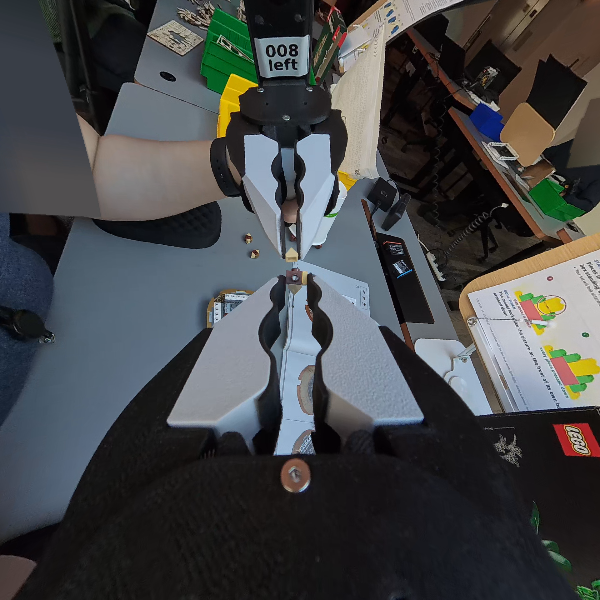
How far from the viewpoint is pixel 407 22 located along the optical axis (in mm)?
790

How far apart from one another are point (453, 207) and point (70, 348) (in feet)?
8.500

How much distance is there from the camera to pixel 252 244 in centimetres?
47.9

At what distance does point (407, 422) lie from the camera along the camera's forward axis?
6.4cm

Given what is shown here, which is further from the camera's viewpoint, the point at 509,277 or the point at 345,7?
the point at 345,7

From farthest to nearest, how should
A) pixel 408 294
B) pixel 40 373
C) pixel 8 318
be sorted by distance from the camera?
1. pixel 408 294
2. pixel 40 373
3. pixel 8 318

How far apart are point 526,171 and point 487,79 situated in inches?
36.85

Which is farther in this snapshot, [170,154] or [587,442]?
[170,154]

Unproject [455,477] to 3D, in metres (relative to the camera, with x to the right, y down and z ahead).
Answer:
(0.033, 0.037, 0.053)

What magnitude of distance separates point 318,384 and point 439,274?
2.125 meters

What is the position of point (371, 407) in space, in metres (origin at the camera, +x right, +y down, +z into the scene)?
(0.019, 0.029, 0.067)

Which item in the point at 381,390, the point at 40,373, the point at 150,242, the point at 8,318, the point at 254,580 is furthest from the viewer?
the point at 150,242

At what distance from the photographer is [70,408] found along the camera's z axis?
0.897 ft

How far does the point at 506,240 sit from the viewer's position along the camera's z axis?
296.6 cm

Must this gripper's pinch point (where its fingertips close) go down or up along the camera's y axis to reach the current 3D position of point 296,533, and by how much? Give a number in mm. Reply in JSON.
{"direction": "down", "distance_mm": 53}

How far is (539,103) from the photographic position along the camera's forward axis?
1.475 metres

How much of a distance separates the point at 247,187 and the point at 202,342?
0.404 feet

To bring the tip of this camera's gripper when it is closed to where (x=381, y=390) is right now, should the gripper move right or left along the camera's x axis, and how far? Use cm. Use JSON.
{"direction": "right", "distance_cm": 2.5}

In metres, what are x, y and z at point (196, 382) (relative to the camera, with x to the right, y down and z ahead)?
(-0.030, 0.024, 0.074)

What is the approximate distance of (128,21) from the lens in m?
0.808

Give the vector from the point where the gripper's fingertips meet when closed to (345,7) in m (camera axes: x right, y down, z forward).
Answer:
(0.653, -4.167, 3.451)

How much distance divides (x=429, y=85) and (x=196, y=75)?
2213mm

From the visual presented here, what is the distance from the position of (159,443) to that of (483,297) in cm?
49.1

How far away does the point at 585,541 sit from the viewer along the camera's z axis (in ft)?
0.656

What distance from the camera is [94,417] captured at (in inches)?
10.96

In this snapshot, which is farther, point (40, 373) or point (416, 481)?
point (40, 373)

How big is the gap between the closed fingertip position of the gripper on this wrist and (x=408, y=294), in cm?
52.0
